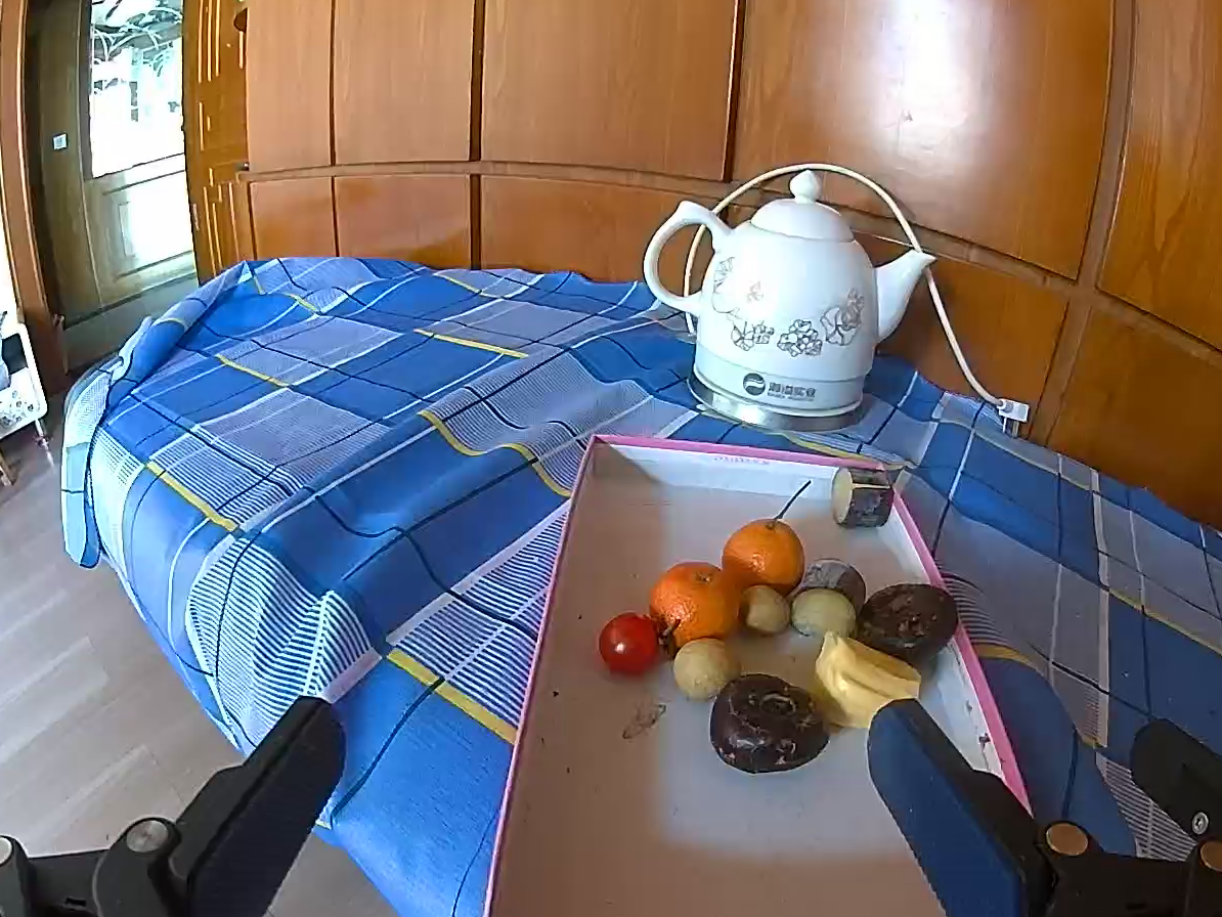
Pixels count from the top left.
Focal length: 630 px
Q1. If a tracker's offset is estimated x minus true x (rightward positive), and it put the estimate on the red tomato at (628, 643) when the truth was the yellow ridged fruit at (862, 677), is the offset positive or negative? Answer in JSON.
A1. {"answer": "negative"}

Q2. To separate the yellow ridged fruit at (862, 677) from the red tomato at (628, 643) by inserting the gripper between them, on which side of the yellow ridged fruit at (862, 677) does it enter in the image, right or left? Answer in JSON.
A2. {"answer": "left"}

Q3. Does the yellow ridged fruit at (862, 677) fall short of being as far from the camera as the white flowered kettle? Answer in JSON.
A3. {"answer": "yes"}

